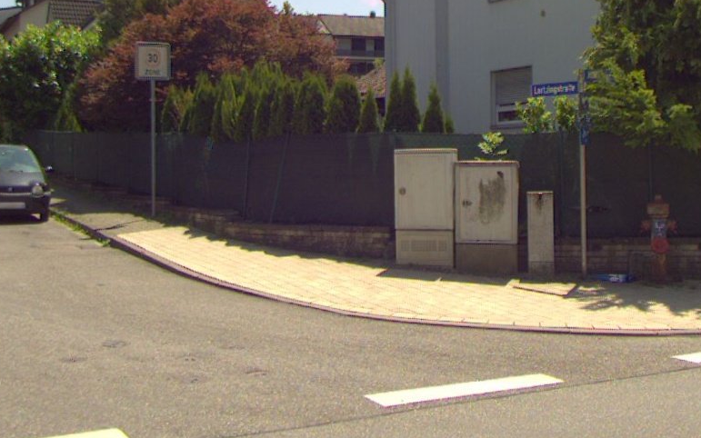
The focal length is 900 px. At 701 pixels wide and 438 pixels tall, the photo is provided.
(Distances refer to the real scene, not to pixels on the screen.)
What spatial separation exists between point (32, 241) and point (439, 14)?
509 inches

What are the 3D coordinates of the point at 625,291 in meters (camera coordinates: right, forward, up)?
(3.00, 9.88, -0.75)

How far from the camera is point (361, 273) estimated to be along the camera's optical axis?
10636 mm

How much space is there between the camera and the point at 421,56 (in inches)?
950

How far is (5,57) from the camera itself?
30.2 metres

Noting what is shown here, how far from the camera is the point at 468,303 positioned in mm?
9305

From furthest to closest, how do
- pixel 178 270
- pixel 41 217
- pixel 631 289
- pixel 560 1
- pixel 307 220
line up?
pixel 560 1 → pixel 41 217 → pixel 307 220 → pixel 178 270 → pixel 631 289

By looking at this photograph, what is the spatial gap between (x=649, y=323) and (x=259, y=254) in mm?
5175

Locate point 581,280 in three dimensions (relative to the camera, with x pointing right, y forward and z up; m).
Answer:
(2.67, 10.46, -0.67)

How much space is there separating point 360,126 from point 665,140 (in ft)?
13.2

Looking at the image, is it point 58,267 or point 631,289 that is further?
point 58,267

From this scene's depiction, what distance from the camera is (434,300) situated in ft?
30.6

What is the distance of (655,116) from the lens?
10.3 meters

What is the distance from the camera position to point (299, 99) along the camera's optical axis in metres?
13.1

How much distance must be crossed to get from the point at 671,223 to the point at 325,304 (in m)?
4.76

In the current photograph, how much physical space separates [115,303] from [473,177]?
15.2 feet

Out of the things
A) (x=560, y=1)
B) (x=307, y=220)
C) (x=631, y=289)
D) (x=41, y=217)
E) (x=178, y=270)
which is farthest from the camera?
(x=560, y=1)

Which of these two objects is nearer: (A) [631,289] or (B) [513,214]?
(A) [631,289]

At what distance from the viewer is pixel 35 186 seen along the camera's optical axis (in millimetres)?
17351

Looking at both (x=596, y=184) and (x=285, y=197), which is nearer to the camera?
(x=596, y=184)

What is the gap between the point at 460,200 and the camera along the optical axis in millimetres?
11132

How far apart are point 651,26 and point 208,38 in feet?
41.0

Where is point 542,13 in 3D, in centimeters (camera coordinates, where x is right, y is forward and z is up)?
(431, 1985, 444)
